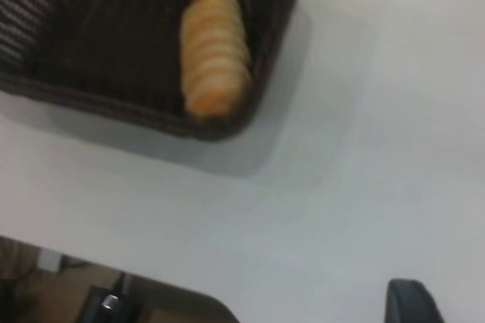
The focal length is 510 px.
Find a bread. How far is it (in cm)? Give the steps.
Location: (215, 51)
Endpoints: (179, 56), (249, 54)
Size in pixels = sqrt((249 - 179)**2 + (56 - 54)**2) = 70 px
True size ~ 6.3 cm
Depth = focal length * true size / size in pixels = 510 * 6.3 / 70 = 45.9 cm
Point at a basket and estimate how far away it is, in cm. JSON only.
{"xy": [102, 67], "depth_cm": 53.4}
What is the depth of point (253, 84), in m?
0.414
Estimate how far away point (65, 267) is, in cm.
149.1
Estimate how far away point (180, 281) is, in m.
0.463
